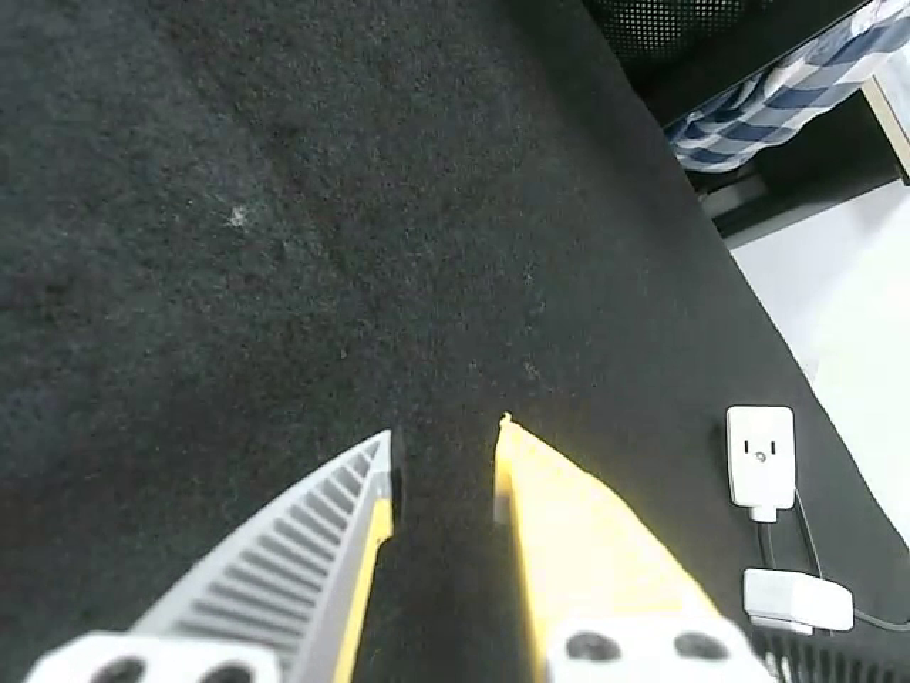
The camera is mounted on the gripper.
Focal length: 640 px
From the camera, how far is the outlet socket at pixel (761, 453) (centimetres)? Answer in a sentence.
In this image, the depth of the outlet socket at pixel (761, 453) is roughly 31.2 cm.
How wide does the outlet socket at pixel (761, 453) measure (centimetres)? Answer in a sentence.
For the outlet socket at pixel (761, 453), the width is 3.0 cm.
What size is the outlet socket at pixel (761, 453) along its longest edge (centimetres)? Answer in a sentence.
The real-world length of the outlet socket at pixel (761, 453) comes to approximately 5.6 cm.
